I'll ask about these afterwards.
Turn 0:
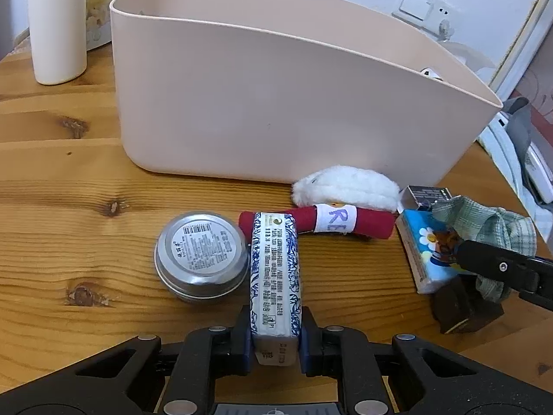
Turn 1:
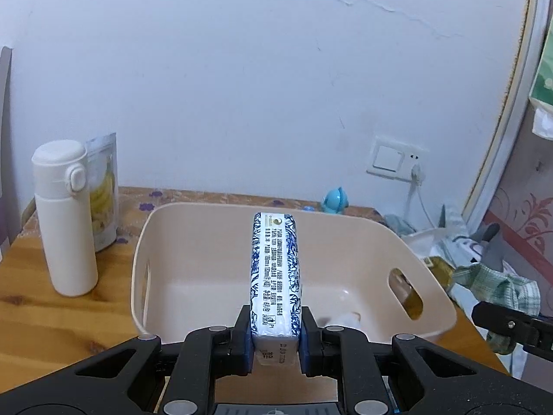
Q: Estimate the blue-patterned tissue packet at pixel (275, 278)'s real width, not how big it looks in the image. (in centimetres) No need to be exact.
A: 2 cm.
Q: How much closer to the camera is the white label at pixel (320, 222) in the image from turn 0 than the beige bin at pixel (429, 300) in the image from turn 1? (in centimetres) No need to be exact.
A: 13 cm.
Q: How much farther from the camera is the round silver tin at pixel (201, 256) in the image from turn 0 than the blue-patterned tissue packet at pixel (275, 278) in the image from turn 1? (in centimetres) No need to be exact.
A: 3 cm.
